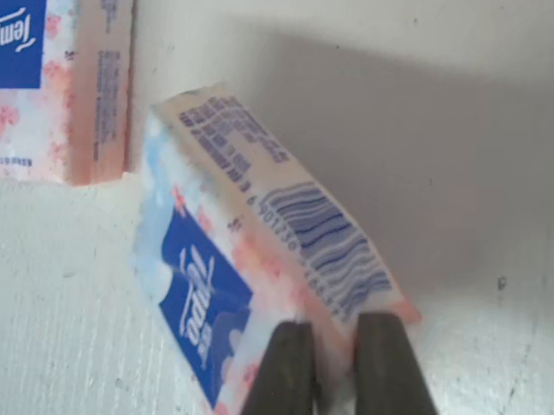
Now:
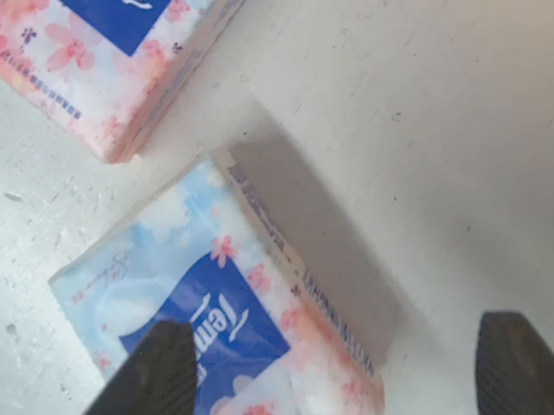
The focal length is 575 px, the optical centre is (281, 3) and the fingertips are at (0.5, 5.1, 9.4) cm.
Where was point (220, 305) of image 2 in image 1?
[192, 258]
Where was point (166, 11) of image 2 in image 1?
[45, 33]
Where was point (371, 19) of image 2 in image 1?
out of view
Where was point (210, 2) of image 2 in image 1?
[75, 1]
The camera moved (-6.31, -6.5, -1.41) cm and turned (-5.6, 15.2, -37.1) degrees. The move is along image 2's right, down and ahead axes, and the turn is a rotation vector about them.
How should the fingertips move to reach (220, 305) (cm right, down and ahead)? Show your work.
In image 1: (192, 258)
Lens distortion: small
Without the rotation = (192, 258) rotated by (5.6, -15.2, 37.1) degrees = (-94, 59)
Disparity in x = -94 - 220 = -314 px
Pixels from centre = -94 - 281 = -375 px
Depth = (focal length · move right - pixels from centre · move ahead) / disparity = (575 · (-6.31) - (-375) · (-1.41)) / (-314) = (-3628.25 - 528.75) / (-314) = -4157 / (-314) = 13.2 cm
Right of the camera ≈ -1.4 cm
Down from the camera ≈ 6.5 cm
From the fingertips = (right, down, depth) - fingertips = (-1.4, 6.5, 13.2) - (0.5, 5.1, 9.4) = (-1.9, 1.4, 3.8) cm
Is that point where the fingertips would close? no
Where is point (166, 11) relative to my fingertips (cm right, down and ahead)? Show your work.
In image 1: (45, 33)
Lens distortion: small
Without the rotation = (45, 33) rotated by (5.6, -15.2, 37.1) degrees = (-97, -247)
Disparity in x = -97 - 166 = -263 px
Pixels from centre = -97 - 281 = -378 px
Depth = (focal length · move right - pixels from centre · move ahead) / disparity = (575 · (-6.31) - (-378) · (-1.41)) / (-263) = (-3628.25 - 532.98) / (-263) = -4161.23 / (-263) = 15.8 cm
Right of the camera = (x - centre x) · depth / focal length = (166 - 281) · 15.8 / 575 = -3.2 cm
Down from the camera = (y - centre y) · depth / focal length = (11 - 3) · 15.8 / 575 = 0.2 cm
From the fingertips = (right, down, depth) - fingertips = (-3.2, 0.2, 15.8) - (0.5, 5.1, 9.4) = (-3.7, -4.9, 6.4) cm
Is that point where the fingertips would close? no
